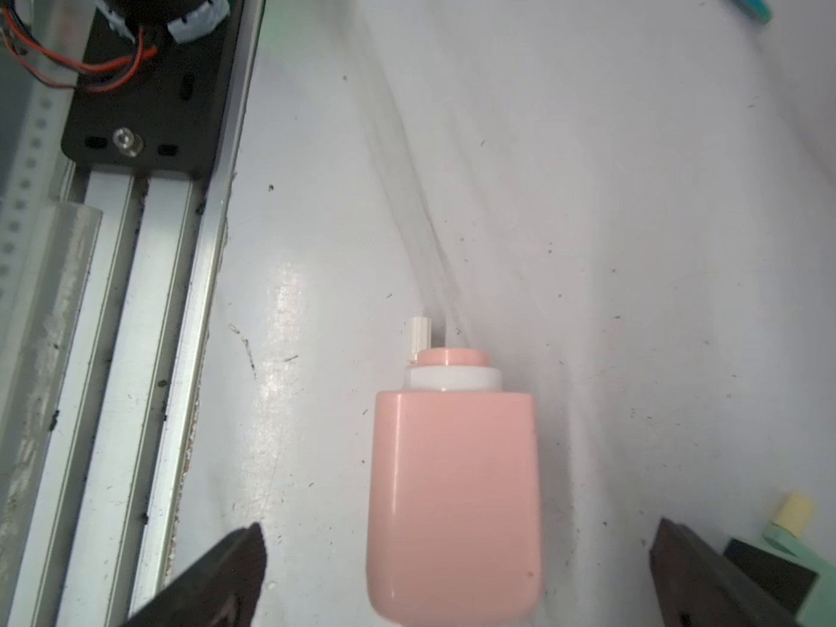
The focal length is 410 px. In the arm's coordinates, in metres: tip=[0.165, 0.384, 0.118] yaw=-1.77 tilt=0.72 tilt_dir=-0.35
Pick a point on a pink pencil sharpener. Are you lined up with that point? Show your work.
Pink pencil sharpener: at (454, 492)
Going straight down, the gripper lands at: (446, 527)
Error right in the image ≈ 0.002 m
Error up in the image ≈ 0.009 m
Image right, in the arm's axes = (cos(yaw), sin(yaw)) = (cos(-1.77), sin(-1.77)) = (-0.198, -0.980)
Image up, in the arm's axes = (-sin(yaw), cos(yaw)) = (0.980, -0.198)
Move = error right × image right + error up × image up = 0.002 × (-0.198, -0.980) + 0.009 × (0.980, -0.198) = (0.008, -0.004) m
Goal = tip + move = (0.165, 0.384) + (0.008, -0.004) = (0.173, 0.380) m
Length of the move = √(0.008² + (-0.004)²) = 0.009 m
Lined up (within 0.02 m)? 0.009 < 0.02, so yes
